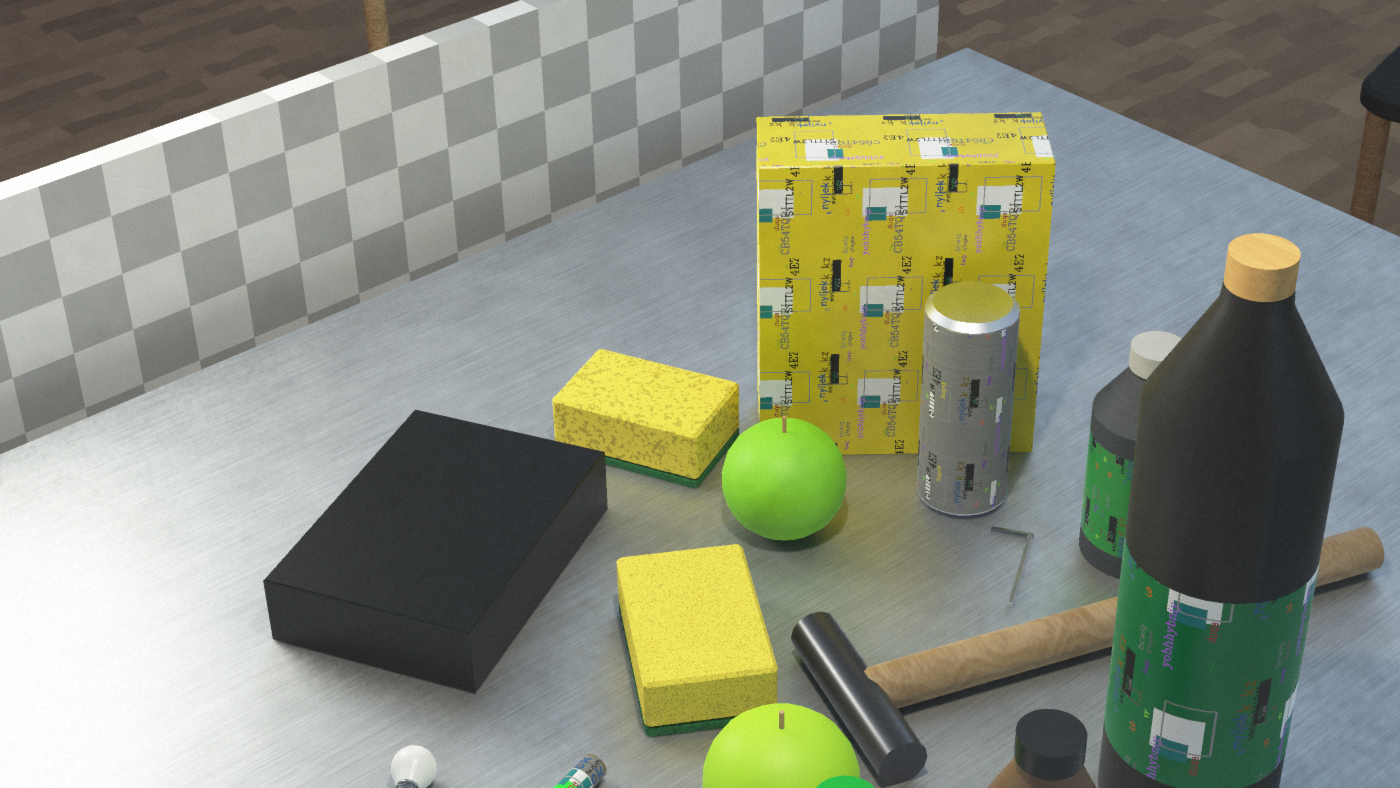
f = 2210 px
I need the actual distance from the box @ column 883, row 256 to the spot at column 479, row 682, not the on-screen one. (in m)
=> 0.33 m
Please report the distance between the lens and the box @ column 883, row 256. (in m)
=> 1.27 m
between the spot at column 369, row 423 and the sponge @ column 695, row 638 which is further from camera
=> the spot at column 369, row 423
How much distance separates the camera from the can @ column 967, row 397? (in m)
=> 1.24 m
